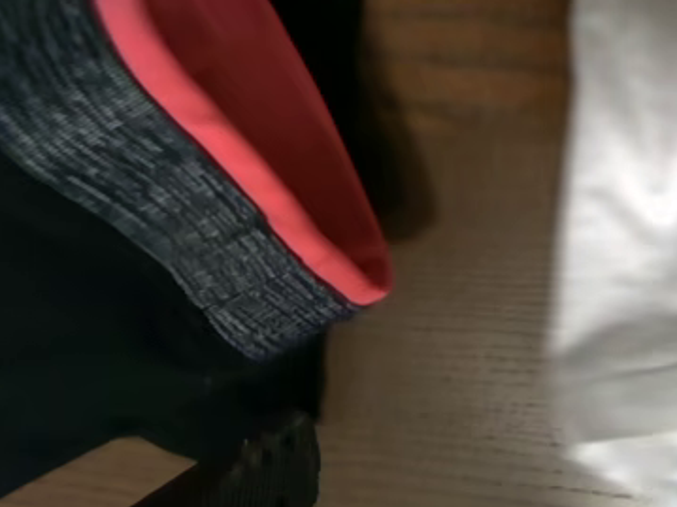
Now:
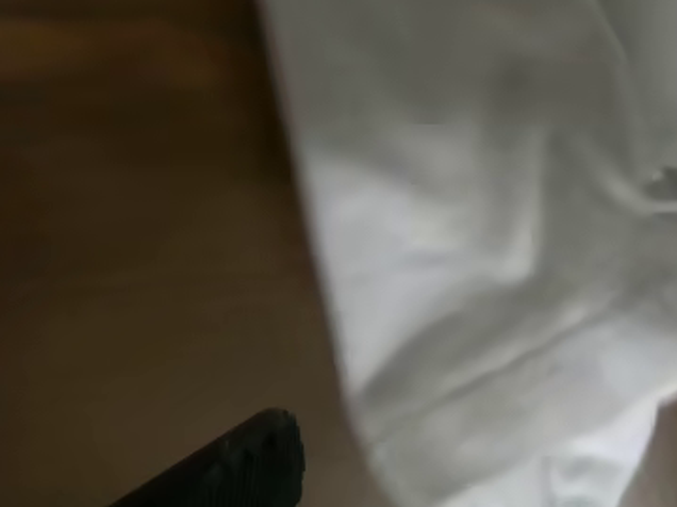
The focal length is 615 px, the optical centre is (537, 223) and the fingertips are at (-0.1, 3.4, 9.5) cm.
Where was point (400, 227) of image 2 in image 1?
[615, 254]
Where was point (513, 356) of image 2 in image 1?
[668, 362]
